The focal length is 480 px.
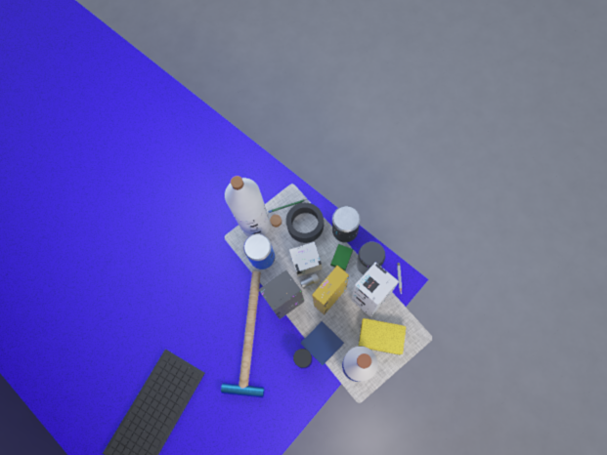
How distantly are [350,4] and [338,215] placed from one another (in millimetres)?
1631

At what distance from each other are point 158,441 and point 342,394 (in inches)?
33.76

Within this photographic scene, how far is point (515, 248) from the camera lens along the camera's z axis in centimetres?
205.1

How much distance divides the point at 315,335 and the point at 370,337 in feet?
0.49

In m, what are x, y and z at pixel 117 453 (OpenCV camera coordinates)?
(-0.477, 0.581, 1.225)

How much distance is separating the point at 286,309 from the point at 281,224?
10.49 inches

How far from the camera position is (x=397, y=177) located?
2.18 metres

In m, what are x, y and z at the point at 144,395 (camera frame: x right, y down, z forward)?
(-0.422, 0.447, 1.266)

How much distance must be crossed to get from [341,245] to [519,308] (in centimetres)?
101.1

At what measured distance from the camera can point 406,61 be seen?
2.36m

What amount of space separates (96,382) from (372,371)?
758 mm

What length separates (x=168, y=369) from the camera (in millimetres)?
1285

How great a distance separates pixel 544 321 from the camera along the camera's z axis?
195.3 cm

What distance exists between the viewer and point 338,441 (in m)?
1.85

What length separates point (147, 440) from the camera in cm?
123.4

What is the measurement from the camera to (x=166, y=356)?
1.29m

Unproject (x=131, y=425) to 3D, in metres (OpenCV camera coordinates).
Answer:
(-0.448, 0.516, 1.245)

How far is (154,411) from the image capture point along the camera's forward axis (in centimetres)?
125.3
